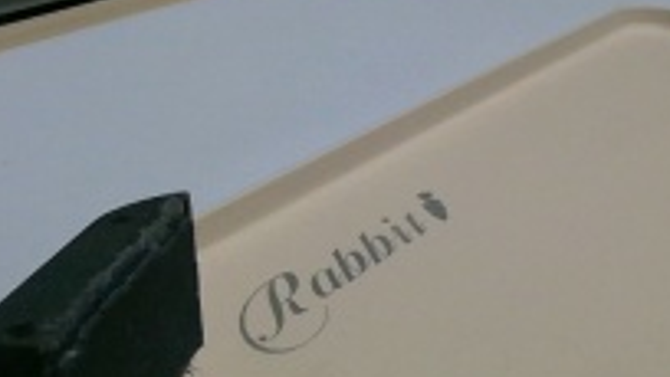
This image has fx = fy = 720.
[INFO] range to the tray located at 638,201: 28.5 cm
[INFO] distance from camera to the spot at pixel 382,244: 27.1 cm
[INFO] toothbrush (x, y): toothbrush not found
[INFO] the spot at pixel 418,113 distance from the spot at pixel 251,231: 10.3 cm
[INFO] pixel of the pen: no pen in view
